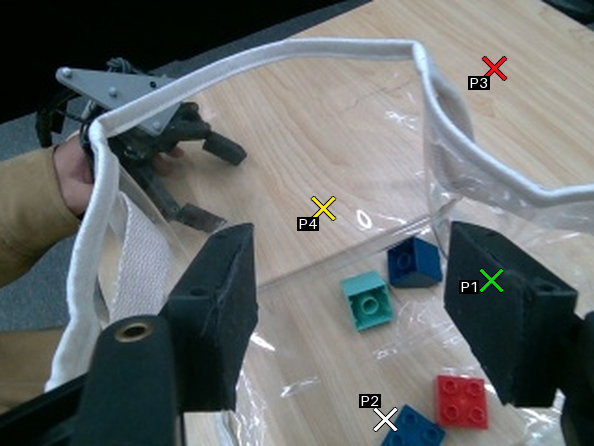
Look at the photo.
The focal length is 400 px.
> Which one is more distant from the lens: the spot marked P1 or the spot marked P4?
spot marked P4
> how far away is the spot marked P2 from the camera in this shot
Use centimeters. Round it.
28
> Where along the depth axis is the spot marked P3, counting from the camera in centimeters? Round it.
44
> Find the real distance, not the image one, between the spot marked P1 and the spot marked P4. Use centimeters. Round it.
30
